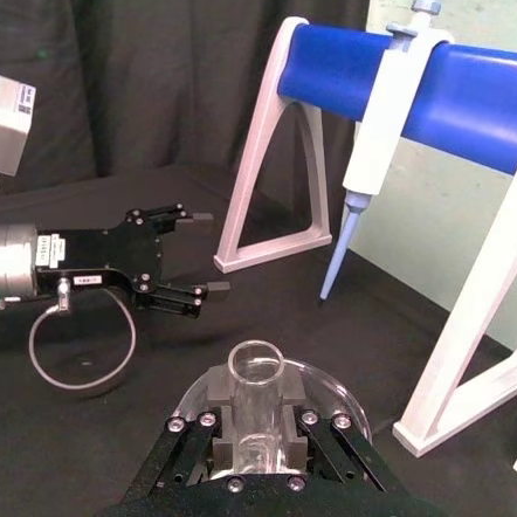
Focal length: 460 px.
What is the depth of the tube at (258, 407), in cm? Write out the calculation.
Physical size ≈ 1.5 cm
Edges: (232, 407), (281, 407)
Size in the image = 281 − 232 = 49 px
Distance from the camera = focal length × physical size ÷ size in the image = 460 × 1.5 ÷ 49 = 14.1 cm
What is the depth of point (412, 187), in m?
0.85
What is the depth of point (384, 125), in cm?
33.3
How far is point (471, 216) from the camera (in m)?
0.76
